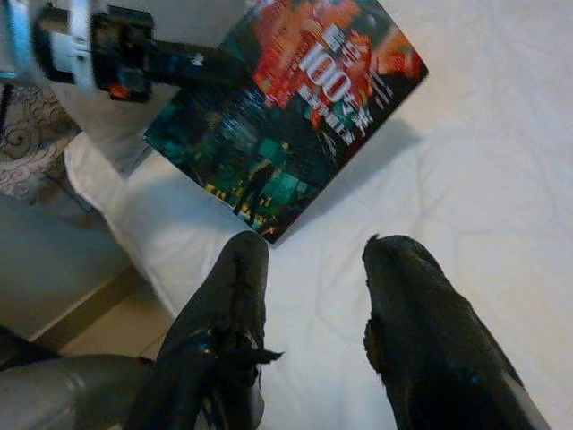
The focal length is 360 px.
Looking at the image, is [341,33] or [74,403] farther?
[74,403]

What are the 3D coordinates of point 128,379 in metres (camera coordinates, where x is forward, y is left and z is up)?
(0.459, 0.194, -0.206)

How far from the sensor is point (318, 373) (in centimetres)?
27.4

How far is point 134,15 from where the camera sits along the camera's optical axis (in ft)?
0.787

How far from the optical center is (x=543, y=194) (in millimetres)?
308

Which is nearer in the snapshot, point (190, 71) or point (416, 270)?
point (416, 270)

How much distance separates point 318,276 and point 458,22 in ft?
1.306

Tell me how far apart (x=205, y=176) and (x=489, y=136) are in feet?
0.905

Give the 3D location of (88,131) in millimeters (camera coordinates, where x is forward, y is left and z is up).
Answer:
(424, 227, 98)

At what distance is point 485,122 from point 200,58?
0.285 meters

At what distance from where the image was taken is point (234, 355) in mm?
63

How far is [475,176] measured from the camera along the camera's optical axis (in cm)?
33.0

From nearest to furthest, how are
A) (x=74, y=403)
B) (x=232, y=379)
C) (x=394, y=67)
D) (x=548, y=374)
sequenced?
(x=232, y=379) < (x=548, y=374) < (x=394, y=67) < (x=74, y=403)

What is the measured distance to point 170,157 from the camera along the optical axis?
307 mm

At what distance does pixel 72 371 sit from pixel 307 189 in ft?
1.085

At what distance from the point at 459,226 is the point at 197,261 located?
0.244m

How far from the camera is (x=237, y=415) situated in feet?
0.221

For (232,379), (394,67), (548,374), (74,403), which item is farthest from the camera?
(74,403)

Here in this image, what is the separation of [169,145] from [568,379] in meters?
0.330

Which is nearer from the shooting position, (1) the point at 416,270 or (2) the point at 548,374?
(1) the point at 416,270

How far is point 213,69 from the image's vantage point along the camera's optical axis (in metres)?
0.268

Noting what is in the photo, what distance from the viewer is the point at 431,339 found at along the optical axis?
62 millimetres

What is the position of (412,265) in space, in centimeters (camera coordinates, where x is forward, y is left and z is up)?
(8.0, -2.8, -1.1)
